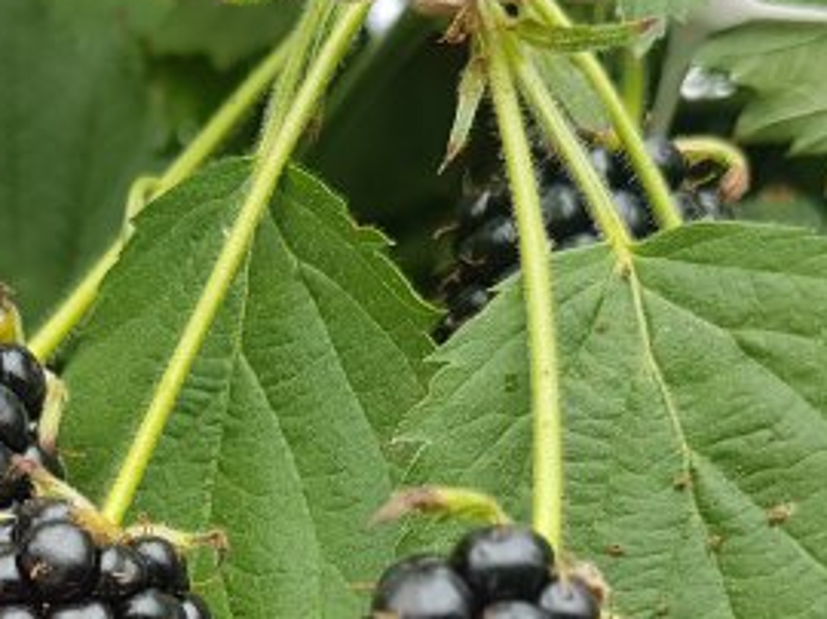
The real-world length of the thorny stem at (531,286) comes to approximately 0.04 metres.
